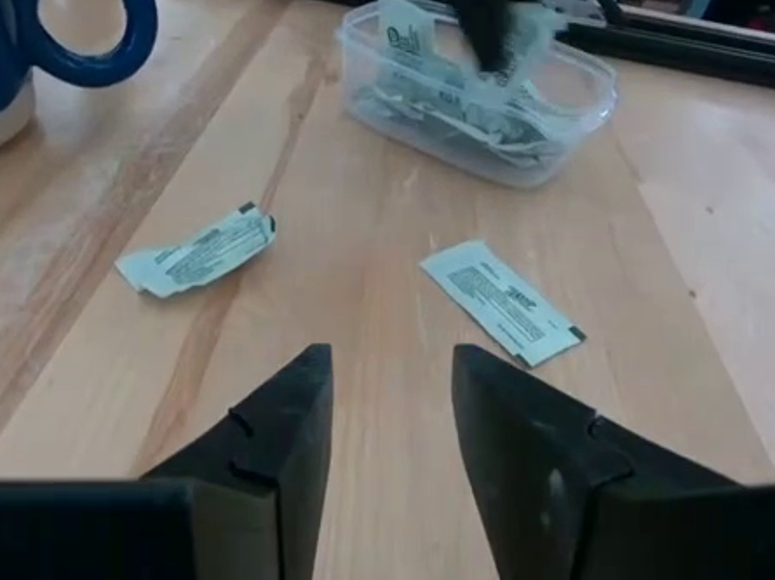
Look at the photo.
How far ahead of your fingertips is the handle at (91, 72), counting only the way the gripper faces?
Approximately 185 millimeters
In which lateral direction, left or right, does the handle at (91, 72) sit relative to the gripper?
Left
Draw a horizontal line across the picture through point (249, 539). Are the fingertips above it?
Yes
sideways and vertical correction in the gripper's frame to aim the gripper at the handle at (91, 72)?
Left by 126 millimeters, up by 50 millimeters
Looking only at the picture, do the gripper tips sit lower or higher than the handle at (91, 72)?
Lower
